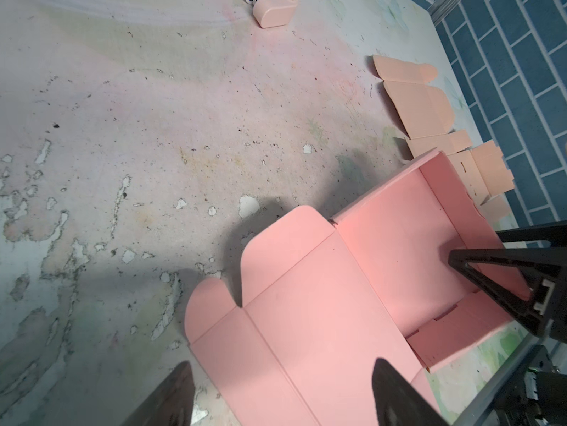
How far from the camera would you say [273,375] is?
0.509 ft

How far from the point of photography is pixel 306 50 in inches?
12.98

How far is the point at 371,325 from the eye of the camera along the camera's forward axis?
7.33 inches

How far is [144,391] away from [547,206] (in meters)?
0.798

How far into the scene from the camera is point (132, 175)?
0.171 meters

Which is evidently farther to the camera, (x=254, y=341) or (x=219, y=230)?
(x=219, y=230)

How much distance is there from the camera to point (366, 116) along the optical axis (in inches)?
13.88

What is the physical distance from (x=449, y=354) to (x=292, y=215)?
7.19 inches

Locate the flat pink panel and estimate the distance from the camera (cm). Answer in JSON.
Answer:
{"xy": [317, 313], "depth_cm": 17.6}

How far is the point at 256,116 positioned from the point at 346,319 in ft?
0.642

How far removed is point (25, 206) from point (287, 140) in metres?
0.206

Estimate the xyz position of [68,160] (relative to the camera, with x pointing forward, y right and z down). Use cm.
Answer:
(15.5, -13.9, -3.2)

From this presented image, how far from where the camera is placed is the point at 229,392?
146mm

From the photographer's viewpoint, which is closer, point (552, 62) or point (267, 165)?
point (267, 165)

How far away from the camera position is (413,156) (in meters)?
0.382

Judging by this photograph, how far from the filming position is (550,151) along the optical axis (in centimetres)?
54.3

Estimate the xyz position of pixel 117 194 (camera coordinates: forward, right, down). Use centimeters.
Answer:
(16.2, -11.3, -1.1)

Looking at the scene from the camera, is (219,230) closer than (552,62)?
Yes
